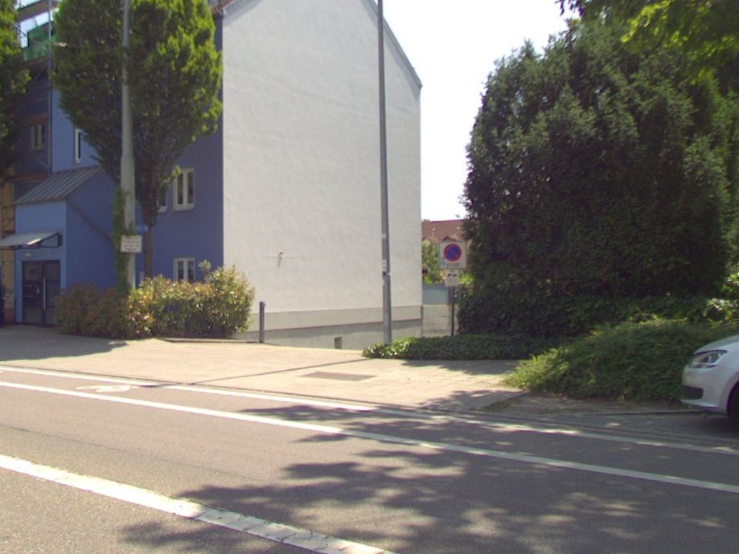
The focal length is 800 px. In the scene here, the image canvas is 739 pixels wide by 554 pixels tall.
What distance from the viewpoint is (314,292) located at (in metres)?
27.0

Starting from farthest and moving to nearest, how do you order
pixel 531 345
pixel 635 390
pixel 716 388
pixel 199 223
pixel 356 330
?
pixel 356 330
pixel 199 223
pixel 531 345
pixel 635 390
pixel 716 388

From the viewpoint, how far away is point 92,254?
80.0ft

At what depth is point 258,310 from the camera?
2459 centimetres

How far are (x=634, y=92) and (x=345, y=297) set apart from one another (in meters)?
14.7

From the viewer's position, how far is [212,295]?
22.0 meters

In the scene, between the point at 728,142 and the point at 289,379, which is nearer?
the point at 289,379

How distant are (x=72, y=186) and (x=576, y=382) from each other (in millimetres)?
18307

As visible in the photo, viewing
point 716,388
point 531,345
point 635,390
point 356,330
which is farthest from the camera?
point 356,330

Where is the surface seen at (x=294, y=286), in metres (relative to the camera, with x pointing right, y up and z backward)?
(-2.48, -0.31, -26.09)

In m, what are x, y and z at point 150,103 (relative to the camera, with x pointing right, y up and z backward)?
(-5.48, 4.24, -19.54)

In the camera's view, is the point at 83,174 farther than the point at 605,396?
Yes

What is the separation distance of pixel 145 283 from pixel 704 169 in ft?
46.3

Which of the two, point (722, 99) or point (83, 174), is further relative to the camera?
point (83, 174)

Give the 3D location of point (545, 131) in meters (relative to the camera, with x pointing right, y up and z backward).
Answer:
(3.14, 2.58, -15.28)

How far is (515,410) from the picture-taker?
34.0 ft

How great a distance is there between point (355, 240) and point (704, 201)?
15477 millimetres

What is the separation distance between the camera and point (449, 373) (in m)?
13.5

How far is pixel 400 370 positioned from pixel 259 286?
11.2 m

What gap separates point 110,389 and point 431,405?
15.6 feet

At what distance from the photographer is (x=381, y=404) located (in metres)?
10.8

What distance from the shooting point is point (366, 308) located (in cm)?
2959

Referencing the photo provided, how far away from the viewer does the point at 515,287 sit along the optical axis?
16.6 metres
